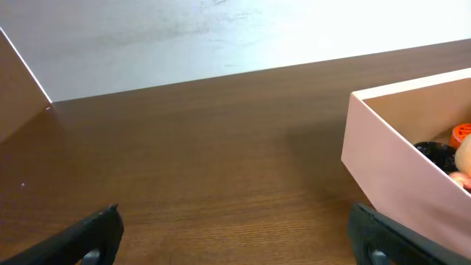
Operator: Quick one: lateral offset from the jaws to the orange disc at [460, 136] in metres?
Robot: Roughly 0.276 metres right for the orange disc at [460, 136].
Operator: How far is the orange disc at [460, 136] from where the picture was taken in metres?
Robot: I'd estimate 0.291 metres.
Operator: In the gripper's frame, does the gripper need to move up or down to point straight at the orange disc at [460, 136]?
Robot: In the gripper's frame, the vertical direction toward the orange disc at [460, 136] is down.
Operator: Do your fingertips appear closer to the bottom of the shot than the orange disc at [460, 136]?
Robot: Yes.
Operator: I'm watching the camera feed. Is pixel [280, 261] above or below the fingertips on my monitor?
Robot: In the picture, pixel [280, 261] is below the fingertips.
